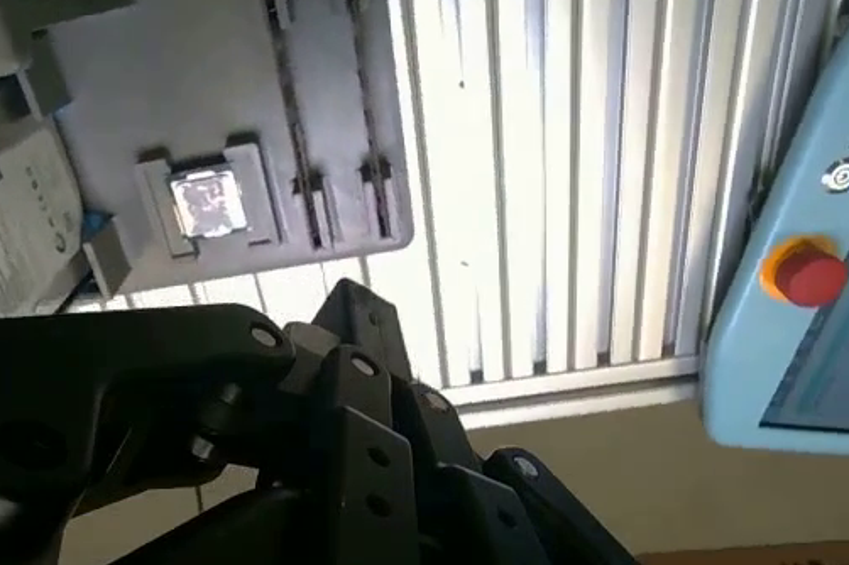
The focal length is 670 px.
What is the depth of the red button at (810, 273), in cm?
31.9
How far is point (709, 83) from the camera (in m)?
0.33
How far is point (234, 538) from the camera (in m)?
0.08
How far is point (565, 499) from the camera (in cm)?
11.1
